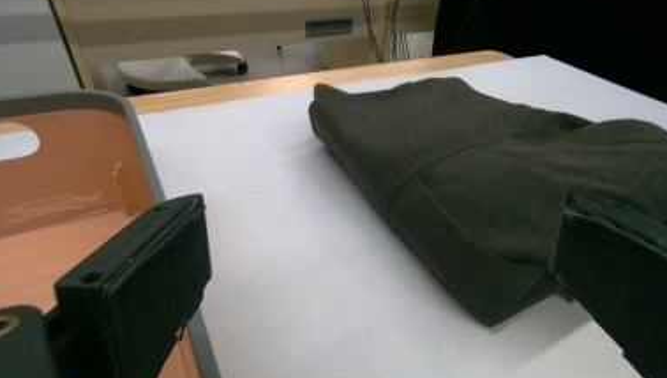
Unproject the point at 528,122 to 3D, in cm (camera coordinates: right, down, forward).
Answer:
(15.8, -5.3, 30.4)

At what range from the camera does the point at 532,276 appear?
0.193m

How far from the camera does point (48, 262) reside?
0.239 metres

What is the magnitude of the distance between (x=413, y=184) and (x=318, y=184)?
9.4 centimetres

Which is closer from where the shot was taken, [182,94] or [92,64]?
[182,94]

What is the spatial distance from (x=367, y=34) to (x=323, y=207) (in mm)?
1503

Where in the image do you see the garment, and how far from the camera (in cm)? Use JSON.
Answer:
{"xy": [496, 177], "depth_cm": 23.3}

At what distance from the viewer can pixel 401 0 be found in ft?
5.221

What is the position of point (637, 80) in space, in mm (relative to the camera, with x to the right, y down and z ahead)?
(894, -319, 1094)

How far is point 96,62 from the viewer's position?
125.0cm

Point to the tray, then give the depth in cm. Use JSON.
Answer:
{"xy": [46, 193], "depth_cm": 25.1}

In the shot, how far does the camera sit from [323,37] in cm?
155.7

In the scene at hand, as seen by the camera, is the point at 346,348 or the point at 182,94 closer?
the point at 346,348

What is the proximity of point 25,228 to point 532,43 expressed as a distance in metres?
1.577

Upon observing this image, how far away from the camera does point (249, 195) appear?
301 millimetres

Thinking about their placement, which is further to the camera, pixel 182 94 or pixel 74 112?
pixel 182 94

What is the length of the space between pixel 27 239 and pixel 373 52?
162.7 cm

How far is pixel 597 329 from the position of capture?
0.218m

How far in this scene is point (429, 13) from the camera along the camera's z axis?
1.691 metres
